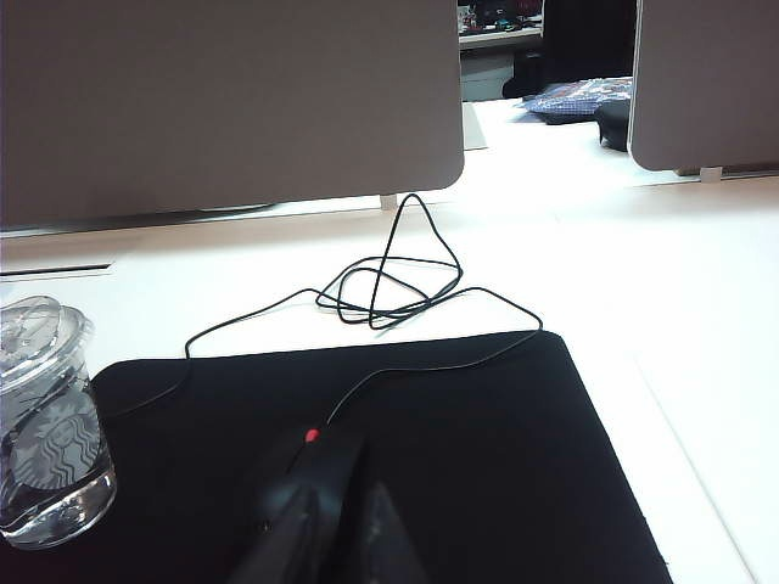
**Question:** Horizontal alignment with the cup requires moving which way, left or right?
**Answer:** left

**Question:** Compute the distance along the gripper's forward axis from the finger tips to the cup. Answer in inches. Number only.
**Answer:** 5

